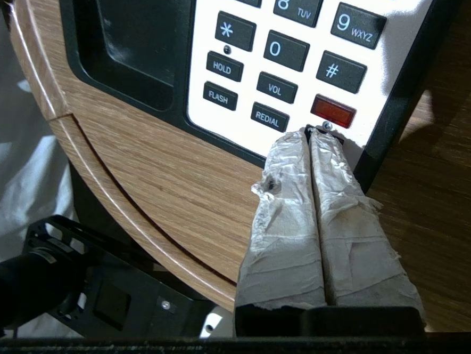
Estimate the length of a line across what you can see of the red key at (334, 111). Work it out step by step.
Real size ≈ 1.4 cm
Edge pixels: (313, 103), (352, 119)
Size in pixels = √((352 - 313)² + (119 - 103)²) = 42 px
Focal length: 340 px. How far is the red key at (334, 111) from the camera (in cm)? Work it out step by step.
Distance from the camera = focal length × real size / size in pixels = 340 × 1.4 / 42 = 11.3 cm
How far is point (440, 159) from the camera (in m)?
0.137
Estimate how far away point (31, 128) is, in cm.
55.4
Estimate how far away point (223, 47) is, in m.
0.120
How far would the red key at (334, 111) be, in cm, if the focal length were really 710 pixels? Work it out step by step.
Distance from the camera = focal length × real size / size in pixels = 710 × 1.4 / 42 = 23.7 cm
